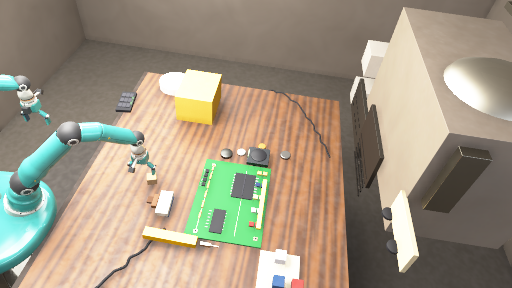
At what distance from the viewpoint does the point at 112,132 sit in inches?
58.32

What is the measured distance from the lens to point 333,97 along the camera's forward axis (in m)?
3.809

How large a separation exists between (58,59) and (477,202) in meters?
3.861

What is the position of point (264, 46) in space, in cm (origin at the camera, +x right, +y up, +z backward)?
(9.2, 106.0, -393.4)

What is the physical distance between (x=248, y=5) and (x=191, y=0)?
0.585m

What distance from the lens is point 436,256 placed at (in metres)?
2.599

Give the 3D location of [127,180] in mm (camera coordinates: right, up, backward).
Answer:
(-657, -187, -1851)

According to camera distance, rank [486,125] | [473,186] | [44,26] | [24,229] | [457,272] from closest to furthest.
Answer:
1. [486,125]
2. [473,186]
3. [24,229]
4. [457,272]
5. [44,26]

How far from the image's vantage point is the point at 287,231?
1.727 m

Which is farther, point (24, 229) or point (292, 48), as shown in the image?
point (292, 48)

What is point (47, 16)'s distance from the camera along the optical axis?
3.428m

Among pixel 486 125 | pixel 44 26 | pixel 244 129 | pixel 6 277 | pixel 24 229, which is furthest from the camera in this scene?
pixel 44 26

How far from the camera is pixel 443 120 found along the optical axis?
110.8 centimetres

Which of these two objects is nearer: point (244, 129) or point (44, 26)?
point (244, 129)

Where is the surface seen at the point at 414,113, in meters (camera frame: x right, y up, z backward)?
(0.587, 0.113, -1.339)

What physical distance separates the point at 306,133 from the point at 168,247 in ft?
3.490

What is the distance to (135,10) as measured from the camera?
3832 mm

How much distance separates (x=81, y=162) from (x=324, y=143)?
1.956m

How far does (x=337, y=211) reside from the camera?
183.4 cm

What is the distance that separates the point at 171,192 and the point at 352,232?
150.2 cm

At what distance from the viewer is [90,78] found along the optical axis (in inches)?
144.33

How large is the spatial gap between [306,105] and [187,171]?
94.2 centimetres

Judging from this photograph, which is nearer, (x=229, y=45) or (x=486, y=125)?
(x=486, y=125)
